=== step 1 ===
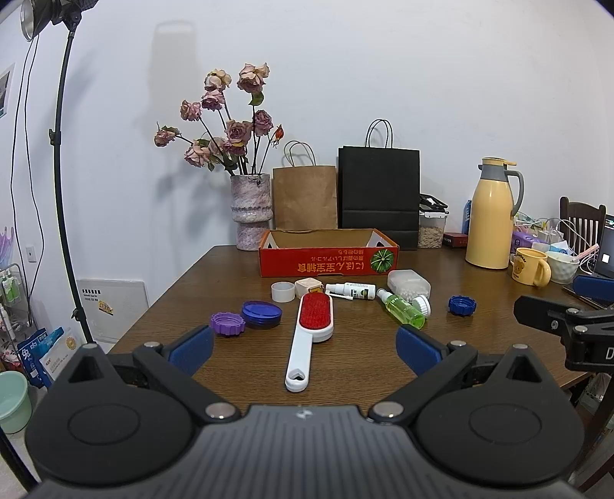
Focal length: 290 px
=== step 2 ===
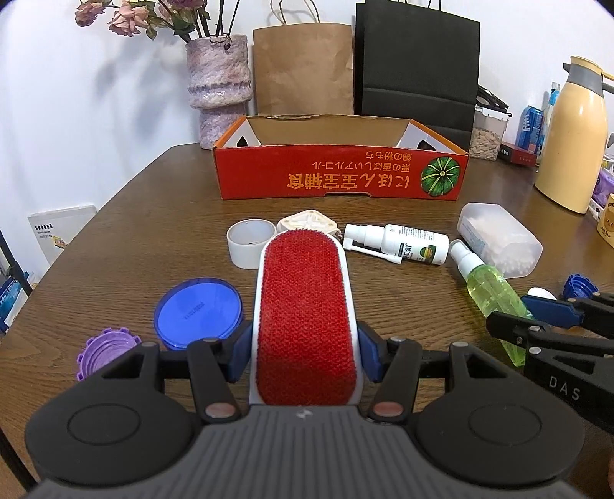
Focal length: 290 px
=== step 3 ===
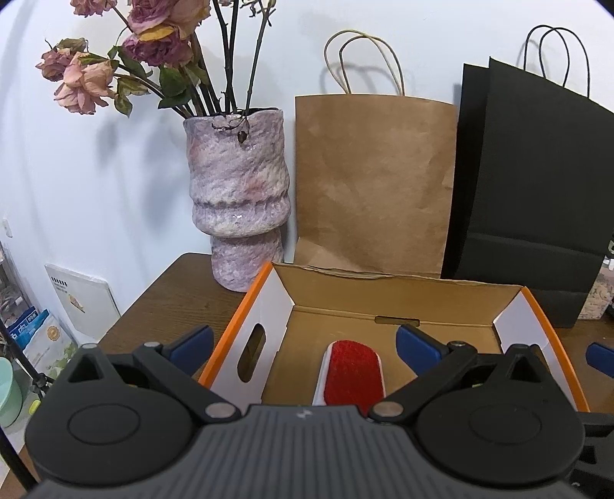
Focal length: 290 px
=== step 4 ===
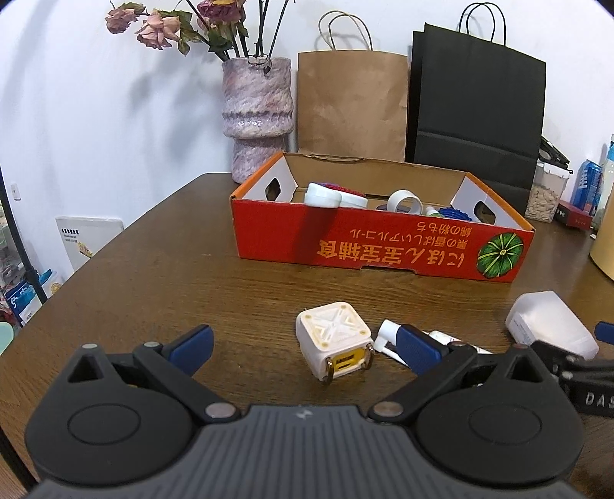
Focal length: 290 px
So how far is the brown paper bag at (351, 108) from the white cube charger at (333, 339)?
Close to 42.4 cm.
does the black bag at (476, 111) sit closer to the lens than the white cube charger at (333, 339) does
No
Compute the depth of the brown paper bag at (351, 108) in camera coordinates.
Roughly 45.3 cm.
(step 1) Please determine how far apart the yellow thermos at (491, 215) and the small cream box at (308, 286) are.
About 53.9 cm apart.
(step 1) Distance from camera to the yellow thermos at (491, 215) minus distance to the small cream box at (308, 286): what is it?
I'd say 12.4 cm.
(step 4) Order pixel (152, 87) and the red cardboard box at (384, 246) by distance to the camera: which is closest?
The red cardboard box at (384, 246) is nearer the lens.
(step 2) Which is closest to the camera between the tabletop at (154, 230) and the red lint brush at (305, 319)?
the red lint brush
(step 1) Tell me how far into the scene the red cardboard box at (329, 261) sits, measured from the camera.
About 65.2 cm.
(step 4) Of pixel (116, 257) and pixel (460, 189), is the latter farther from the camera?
Yes
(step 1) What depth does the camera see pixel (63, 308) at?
Pixel (63, 308) sits about 107.0 cm away.
